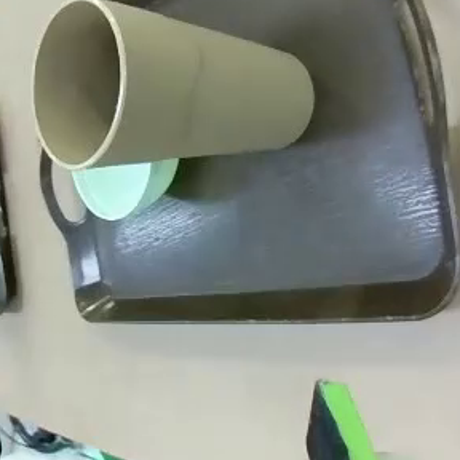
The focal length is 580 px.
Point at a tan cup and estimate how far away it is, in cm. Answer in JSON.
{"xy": [170, 99], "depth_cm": 26.5}
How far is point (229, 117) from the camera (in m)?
0.299
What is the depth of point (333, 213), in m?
0.352
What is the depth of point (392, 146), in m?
0.315
